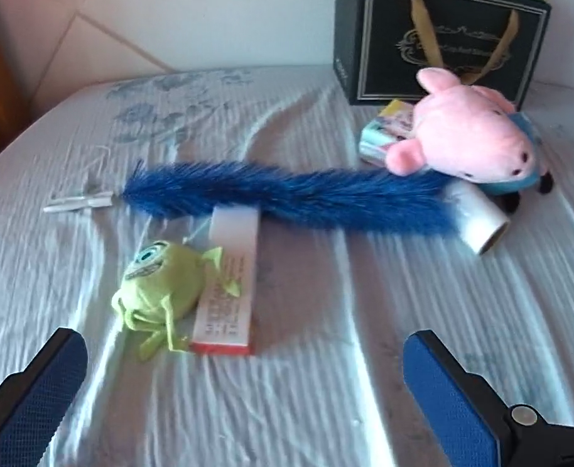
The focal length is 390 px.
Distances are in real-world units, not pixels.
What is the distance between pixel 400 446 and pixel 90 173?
41.7 centimetres

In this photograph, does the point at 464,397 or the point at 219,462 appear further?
the point at 219,462

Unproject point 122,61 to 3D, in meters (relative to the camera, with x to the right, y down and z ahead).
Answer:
(-0.258, -0.275, 0.537)

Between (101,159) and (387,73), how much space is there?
0.369m

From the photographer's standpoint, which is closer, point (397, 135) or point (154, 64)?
point (397, 135)

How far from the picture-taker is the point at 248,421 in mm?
251

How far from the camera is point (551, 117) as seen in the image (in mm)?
497

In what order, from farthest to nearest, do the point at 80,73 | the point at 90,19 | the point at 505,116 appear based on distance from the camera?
the point at 80,73
the point at 90,19
the point at 505,116

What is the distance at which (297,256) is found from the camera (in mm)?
338

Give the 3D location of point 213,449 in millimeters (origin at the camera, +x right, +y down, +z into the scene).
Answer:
(-47, 150, 236)

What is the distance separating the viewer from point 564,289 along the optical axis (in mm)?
311

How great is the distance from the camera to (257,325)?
297 mm

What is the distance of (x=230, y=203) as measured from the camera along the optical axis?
34.5cm

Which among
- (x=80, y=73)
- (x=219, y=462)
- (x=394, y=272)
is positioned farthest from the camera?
(x=80, y=73)

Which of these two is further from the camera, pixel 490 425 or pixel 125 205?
pixel 125 205

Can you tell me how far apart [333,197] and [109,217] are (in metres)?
0.223

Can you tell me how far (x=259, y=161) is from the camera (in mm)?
414

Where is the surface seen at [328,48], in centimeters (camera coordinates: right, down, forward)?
(6.9, -28.1, 54.7)

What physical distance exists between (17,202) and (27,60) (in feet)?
1.011

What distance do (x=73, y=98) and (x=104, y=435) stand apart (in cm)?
50.8

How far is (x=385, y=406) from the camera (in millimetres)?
256

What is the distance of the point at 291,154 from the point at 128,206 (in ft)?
0.601

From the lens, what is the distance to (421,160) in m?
0.316
